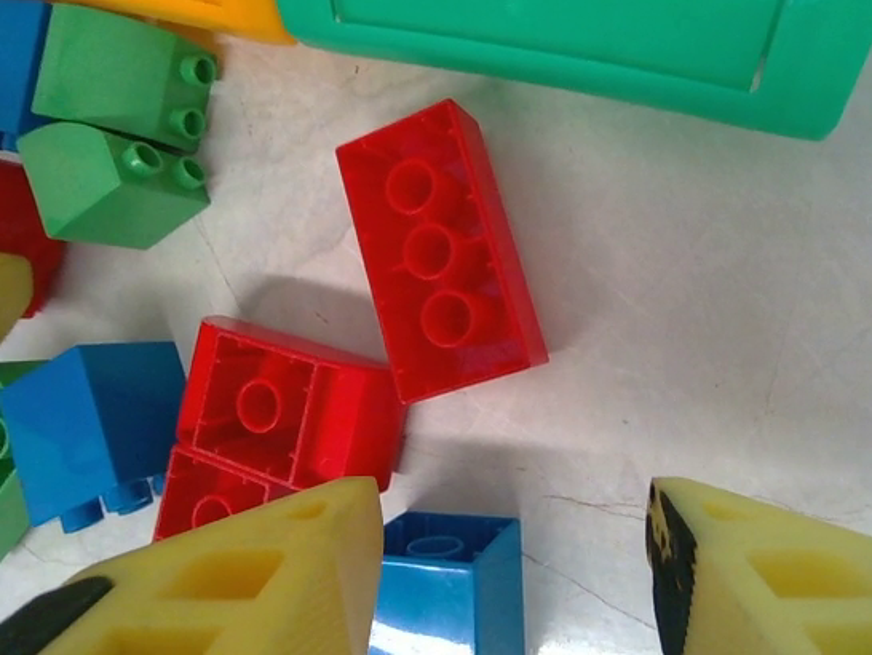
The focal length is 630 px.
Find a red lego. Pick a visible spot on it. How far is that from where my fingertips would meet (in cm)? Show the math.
Where the fingertips would meet: pixel (513, 510), depth ≈ 9.3 cm
Red lego: pixel (439, 248), depth ≈ 14.7 cm
Forward = object depth - fingertip depth = 14.7 - 9.3 = 5.4 cm
Right of the fingertips ≈ -1.6 cm
Down from the fingertips ≈ -4.1 cm
Straight-line distance = √(forward² + right² + down²) = √(5.4² + (-1.6)² + (-4.1)²) = 7.0 cm
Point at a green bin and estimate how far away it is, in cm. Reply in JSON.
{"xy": [591, 0], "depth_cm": 11.5}
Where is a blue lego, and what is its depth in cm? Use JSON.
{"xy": [446, 585], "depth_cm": 12.5}
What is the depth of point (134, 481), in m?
0.163
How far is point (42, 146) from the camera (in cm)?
17.0
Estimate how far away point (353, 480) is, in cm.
8.8
